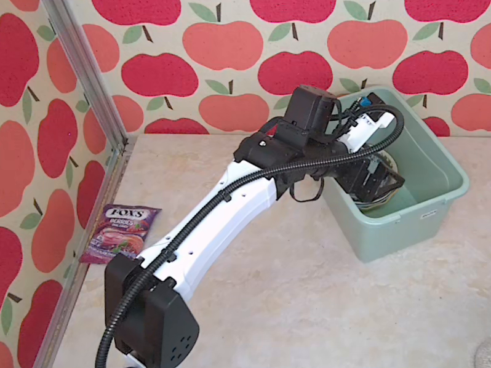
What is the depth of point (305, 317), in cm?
91.7
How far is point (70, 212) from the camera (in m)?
1.046
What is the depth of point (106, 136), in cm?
123.6
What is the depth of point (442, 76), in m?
1.128
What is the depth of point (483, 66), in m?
1.117
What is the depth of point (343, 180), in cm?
70.7
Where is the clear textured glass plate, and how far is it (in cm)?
(490, 364), 85.4 cm
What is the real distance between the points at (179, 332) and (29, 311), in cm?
57.6
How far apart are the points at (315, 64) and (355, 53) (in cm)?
9.8
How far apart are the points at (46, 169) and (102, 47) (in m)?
0.322
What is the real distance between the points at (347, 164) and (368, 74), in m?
0.508
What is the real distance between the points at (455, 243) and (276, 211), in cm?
42.3
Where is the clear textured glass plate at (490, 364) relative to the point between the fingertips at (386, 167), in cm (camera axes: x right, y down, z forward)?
21.0, 37.0, 8.5
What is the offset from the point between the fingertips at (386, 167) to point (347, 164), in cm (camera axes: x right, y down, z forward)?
-7.3, -0.2, -8.1
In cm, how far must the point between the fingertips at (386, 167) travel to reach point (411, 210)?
13.4
